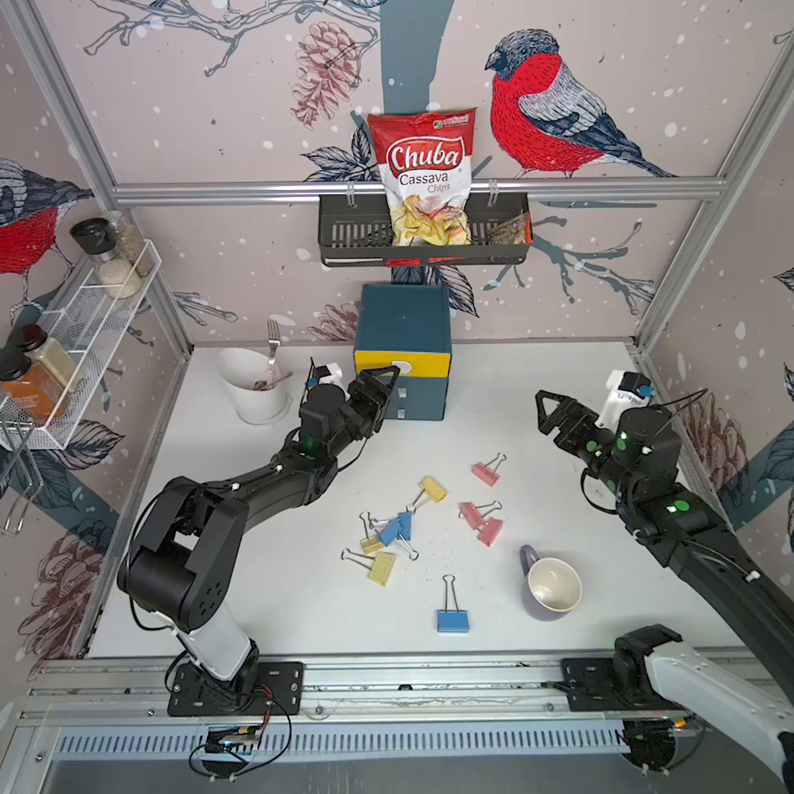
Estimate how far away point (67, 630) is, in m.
0.834
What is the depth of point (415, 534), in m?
0.913
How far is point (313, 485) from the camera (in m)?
0.675
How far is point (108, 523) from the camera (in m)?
0.962
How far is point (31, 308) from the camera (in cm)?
77.8
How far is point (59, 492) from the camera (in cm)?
83.1
